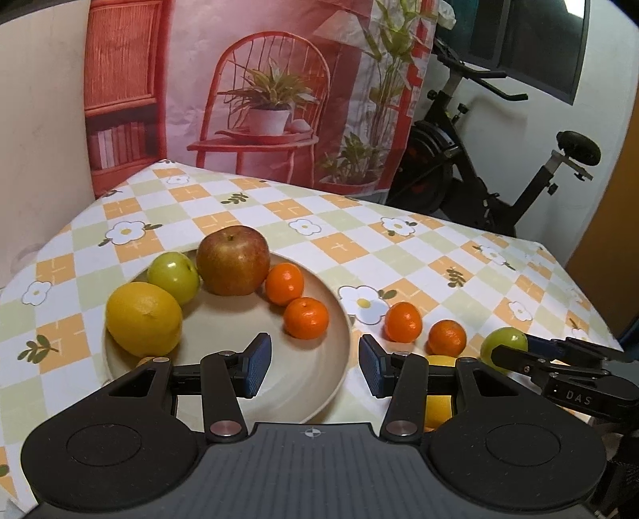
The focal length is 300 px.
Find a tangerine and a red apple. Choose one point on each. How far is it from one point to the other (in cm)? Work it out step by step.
Tangerine: at (304, 314), depth ~ 23.4 cm
Red apple: at (231, 258), depth ~ 23.3 cm
Difference in the image plane ~ 7.3 cm
Depth difference = 23.4 - 23.3 = 0.1 cm
Total distance = sqrt(difference in the image plane**2 + depth difference**2) = sqrt(7.3**2 + 0.1**2) = 7.3 cm
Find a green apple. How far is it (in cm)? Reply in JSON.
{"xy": [171, 271], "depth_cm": 22.3}
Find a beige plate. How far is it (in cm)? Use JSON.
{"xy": [307, 372], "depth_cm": 21.9}
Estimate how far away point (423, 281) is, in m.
0.35
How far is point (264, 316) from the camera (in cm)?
25.7
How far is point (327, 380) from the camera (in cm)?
20.4
